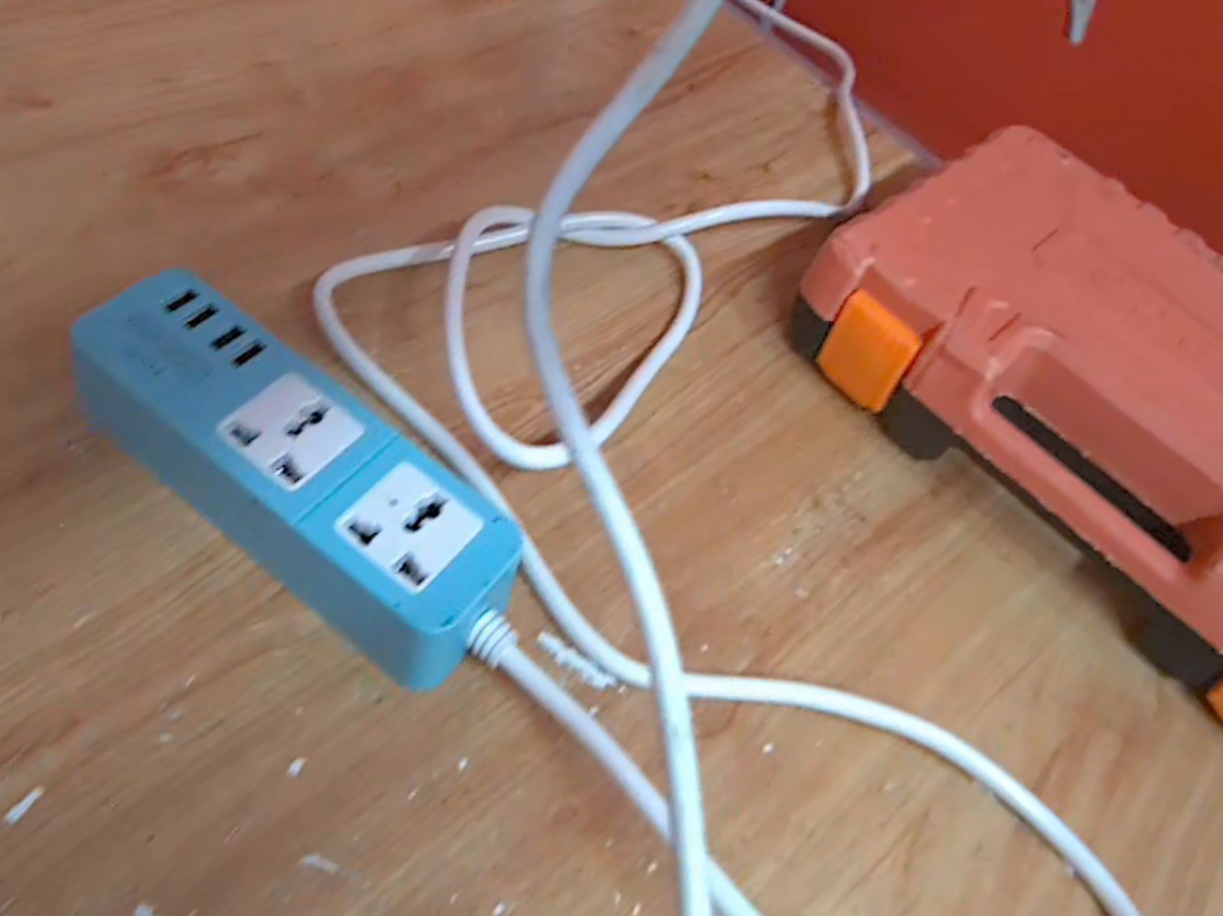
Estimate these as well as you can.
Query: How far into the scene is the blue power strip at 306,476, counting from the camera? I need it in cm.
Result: 33 centimetres
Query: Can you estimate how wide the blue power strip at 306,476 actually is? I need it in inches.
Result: 2 inches
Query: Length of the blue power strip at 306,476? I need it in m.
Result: 0.16 metres
